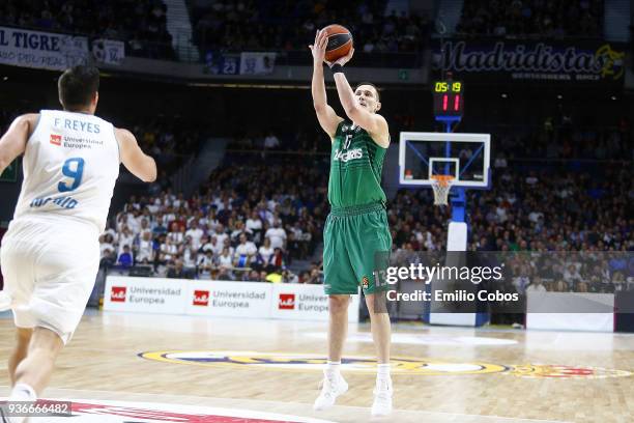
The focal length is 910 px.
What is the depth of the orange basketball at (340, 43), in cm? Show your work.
Endpoints: (334, 24), (334, 62)
Physical span: about 26.3 cm
Span in pixels = 62 - 24 = 38 px
Depth = focal length * physical span / span in pixels = 910 * 26.3 / 38 = 629.8 cm
